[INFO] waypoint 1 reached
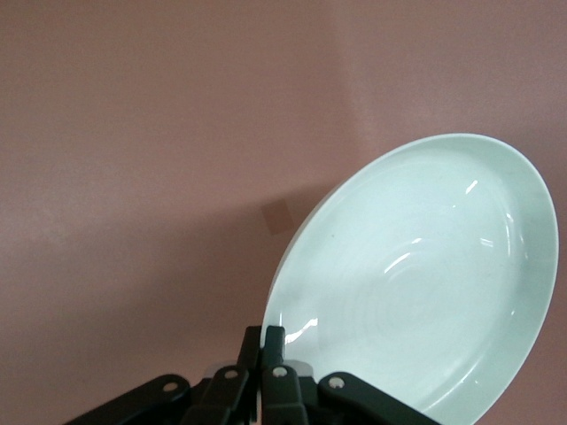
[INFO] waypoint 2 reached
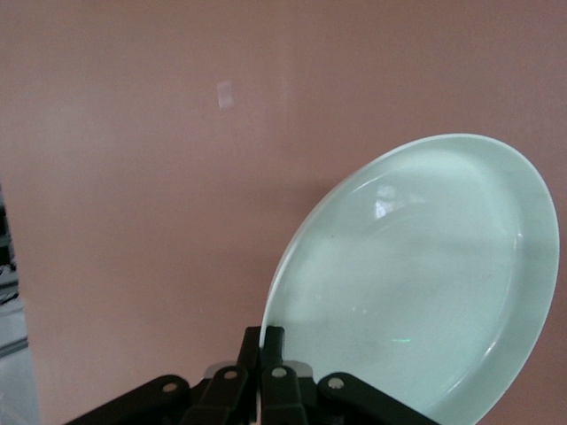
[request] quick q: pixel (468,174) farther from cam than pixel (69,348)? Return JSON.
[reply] {"answer": false}
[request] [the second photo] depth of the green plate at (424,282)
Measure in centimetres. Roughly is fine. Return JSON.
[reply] {"answer_cm": 17}
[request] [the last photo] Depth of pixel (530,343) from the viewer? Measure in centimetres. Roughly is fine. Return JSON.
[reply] {"answer_cm": 19}
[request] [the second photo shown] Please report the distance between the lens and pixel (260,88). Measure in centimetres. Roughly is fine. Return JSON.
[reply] {"answer_cm": 39}
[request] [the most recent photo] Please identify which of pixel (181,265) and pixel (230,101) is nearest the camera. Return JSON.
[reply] {"answer": "pixel (230,101)"}
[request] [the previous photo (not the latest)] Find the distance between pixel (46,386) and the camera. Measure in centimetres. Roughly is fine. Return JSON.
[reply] {"answer_cm": 33}
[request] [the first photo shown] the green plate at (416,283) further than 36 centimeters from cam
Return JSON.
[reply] {"answer": false}
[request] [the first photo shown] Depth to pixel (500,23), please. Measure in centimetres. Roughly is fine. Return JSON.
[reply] {"answer_cm": 31}
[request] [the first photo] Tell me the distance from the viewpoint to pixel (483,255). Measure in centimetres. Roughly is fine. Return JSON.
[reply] {"answer_cm": 18}
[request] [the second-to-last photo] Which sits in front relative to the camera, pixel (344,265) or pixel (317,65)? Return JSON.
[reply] {"answer": "pixel (344,265)"}
